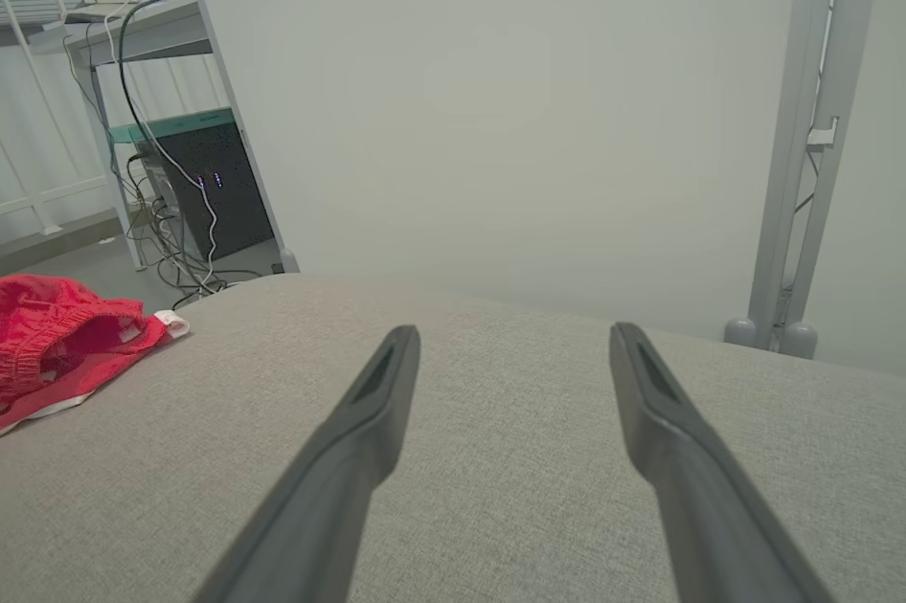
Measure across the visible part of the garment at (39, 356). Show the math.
True size ≈ 12.0 cm
Edge pixels: (6, 276), (62, 410)
Size in the image = sqrt((62 - 6)^2 + (410 - 276)^2) = 145 px
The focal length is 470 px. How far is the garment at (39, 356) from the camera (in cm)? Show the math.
Depth = focal length * true size / size in the image = 470 * 12.0 / 145 = 38.9 cm
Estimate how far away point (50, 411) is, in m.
0.384
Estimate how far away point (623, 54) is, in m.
0.574
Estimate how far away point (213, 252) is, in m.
1.819
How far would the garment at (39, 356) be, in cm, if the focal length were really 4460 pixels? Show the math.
Depth = focal length * true size / size in the image = 4460 * 12.0 / 145 = 369.1 cm
